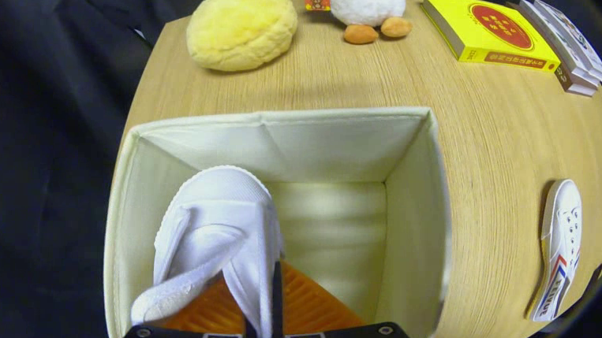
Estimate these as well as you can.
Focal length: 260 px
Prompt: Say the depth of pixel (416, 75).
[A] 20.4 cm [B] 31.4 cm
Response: B

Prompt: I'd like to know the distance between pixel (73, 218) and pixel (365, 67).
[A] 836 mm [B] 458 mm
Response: A

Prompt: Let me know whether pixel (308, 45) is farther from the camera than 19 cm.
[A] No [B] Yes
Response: B

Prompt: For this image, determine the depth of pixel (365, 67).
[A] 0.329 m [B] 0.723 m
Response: A

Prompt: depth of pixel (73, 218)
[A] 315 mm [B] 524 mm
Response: B

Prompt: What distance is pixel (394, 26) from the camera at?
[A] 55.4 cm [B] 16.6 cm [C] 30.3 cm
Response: C

